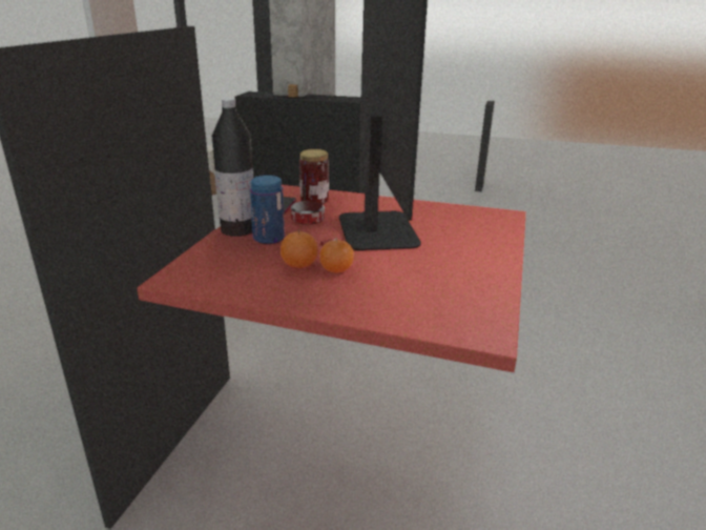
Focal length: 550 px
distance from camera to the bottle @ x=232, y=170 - 4.0 ft
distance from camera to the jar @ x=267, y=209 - 4.0 ft
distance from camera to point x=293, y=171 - 9.4 ft
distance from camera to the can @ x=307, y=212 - 4.4 ft
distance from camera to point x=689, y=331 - 8.0 ft
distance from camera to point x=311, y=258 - 3.7 ft
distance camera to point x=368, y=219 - 4.2 ft
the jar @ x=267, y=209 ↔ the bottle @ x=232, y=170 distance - 0.4 ft
